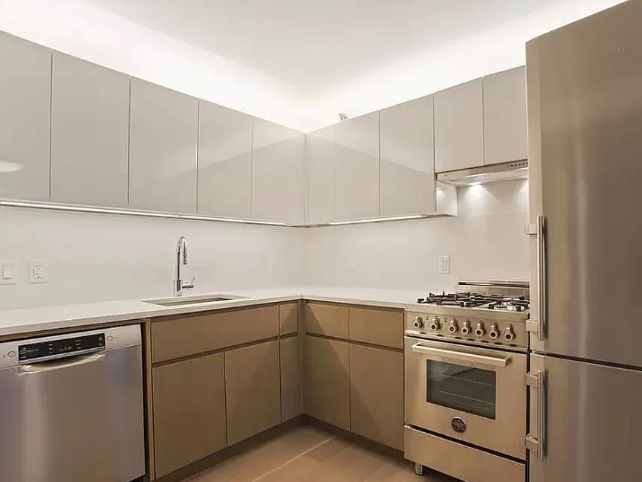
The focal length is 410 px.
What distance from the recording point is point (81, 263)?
97.2 inches

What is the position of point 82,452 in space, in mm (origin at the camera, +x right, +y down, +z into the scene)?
(-1013, 917, 1850)

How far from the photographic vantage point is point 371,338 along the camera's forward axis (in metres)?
2.36

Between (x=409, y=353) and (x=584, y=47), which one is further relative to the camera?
(x=409, y=353)

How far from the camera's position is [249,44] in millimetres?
2859

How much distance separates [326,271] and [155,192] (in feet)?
5.10

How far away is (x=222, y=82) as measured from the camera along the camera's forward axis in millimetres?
3191

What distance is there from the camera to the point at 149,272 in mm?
2751

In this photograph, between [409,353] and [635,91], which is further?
[409,353]

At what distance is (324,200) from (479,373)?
1.76m

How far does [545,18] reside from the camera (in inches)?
89.9

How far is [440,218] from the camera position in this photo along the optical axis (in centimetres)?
276

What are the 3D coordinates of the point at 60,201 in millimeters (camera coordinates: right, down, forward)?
(-1254, -184, 2165)

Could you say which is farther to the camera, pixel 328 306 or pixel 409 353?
pixel 328 306

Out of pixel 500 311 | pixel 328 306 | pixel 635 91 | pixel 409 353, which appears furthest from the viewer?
pixel 328 306

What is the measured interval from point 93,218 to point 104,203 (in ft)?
1.06

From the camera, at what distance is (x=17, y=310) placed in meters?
2.19

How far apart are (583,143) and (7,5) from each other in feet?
9.21

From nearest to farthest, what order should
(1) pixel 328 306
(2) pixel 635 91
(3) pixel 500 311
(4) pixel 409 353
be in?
(2) pixel 635 91
(3) pixel 500 311
(4) pixel 409 353
(1) pixel 328 306

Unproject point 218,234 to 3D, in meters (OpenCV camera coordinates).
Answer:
(-0.74, -0.04, 3.12)

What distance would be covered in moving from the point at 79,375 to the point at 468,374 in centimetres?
176

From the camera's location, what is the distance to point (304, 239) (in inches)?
148

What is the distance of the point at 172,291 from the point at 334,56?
198 cm
